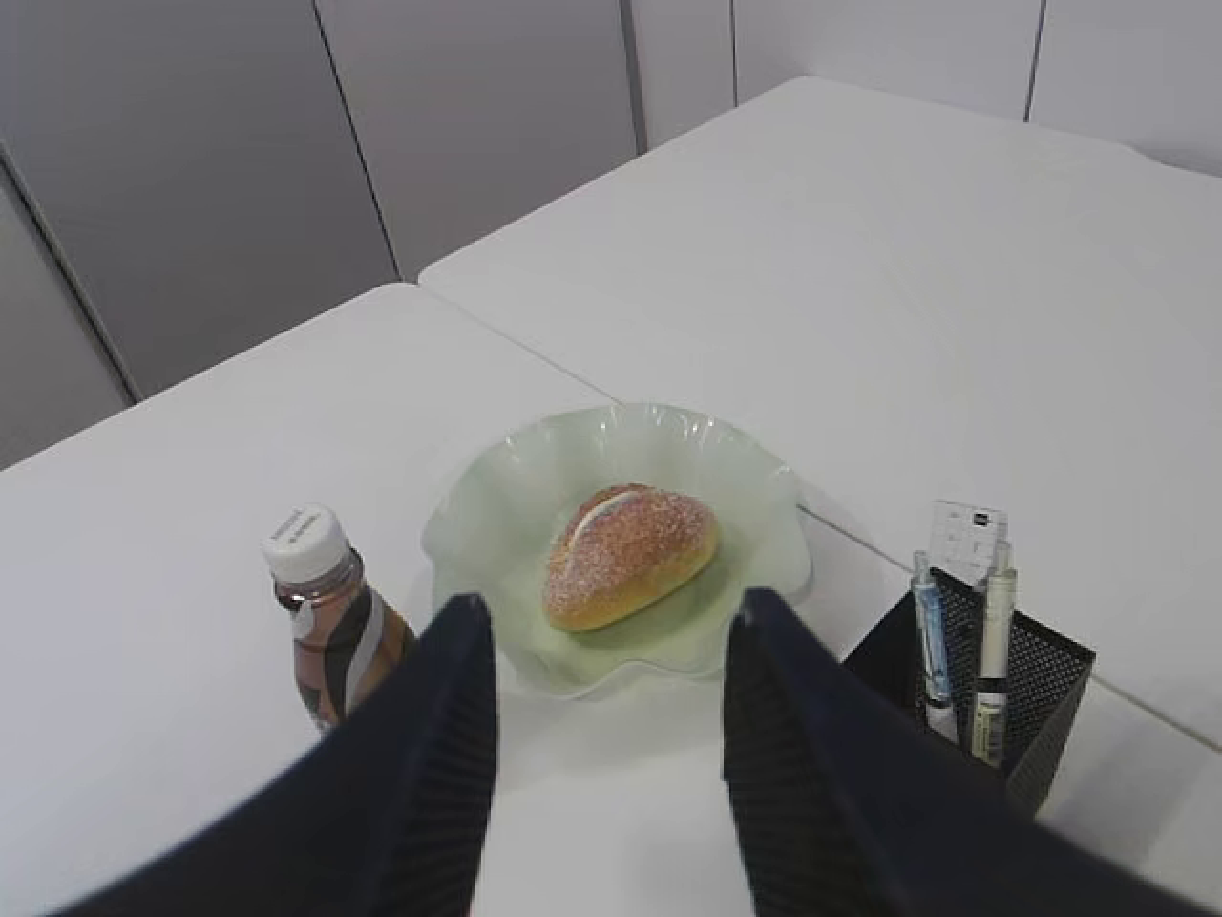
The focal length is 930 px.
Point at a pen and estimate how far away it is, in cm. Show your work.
Position in the image: (940, 705)
Edges: (922, 552), (943, 736)
Size in pixels = sqrt((943 - 922)**2 + (736 - 552)**2) = 185 px
Actual size ~ 7.8 cm
Distance from the camera = focal length * actual size / size in pixels = 930 * 7.8 / 185 = 39.2 cm
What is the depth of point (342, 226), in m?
1.319
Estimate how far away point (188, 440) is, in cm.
74.4
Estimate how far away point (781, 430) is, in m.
0.664
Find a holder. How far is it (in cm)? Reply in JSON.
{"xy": [1051, 667], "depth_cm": 38.7}
